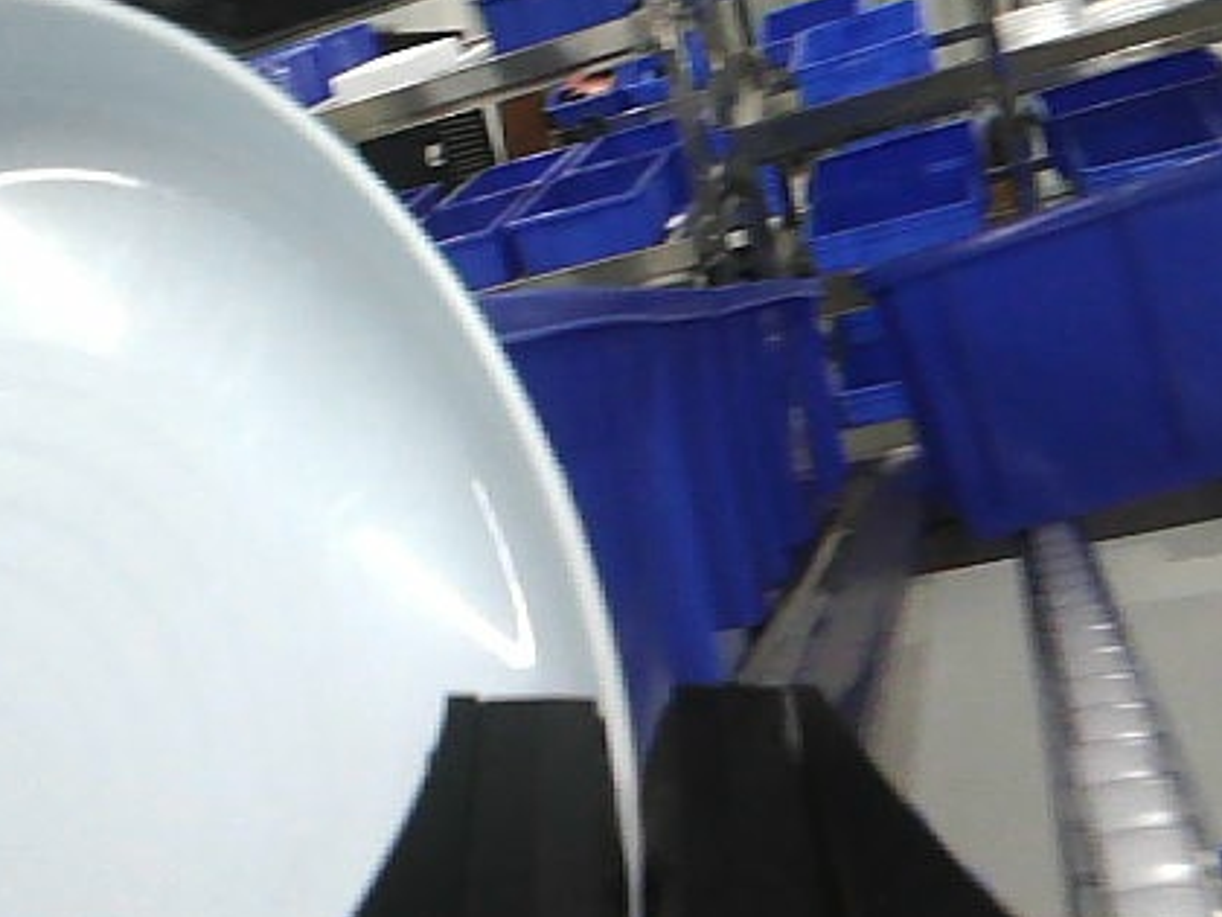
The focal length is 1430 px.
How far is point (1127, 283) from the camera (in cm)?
81.0
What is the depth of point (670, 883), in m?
0.092
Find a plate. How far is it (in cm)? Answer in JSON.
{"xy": [71, 621], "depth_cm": 16.5}
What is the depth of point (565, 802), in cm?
9.8
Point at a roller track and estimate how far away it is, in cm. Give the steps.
Position in the image: (1118, 737)
Edge pixels: (1063, 861), (1201, 807)
Size in pixels = sqrt((1201 - 1063)^2 + (861 - 807)^2) = 148 px
Actual size: about 4.5 cm
Depth = focal length * actual size / size in pixels = 1430 * 4.5 / 148 = 43.5 cm
